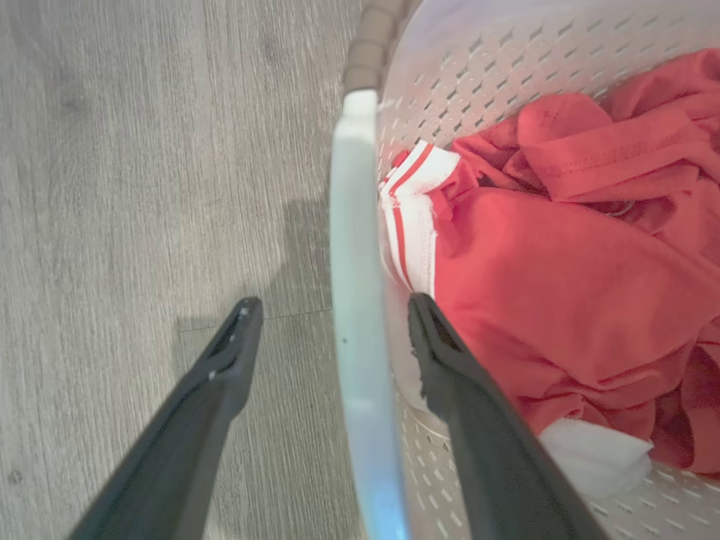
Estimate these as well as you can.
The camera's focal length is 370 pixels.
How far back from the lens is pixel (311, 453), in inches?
~9.4 inches
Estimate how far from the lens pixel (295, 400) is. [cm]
~23.9 centimetres
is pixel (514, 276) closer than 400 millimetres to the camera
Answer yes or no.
Yes
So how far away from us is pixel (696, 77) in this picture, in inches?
~6.7 inches
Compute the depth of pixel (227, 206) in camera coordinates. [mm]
~237 millimetres
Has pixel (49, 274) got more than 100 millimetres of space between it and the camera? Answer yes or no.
Yes
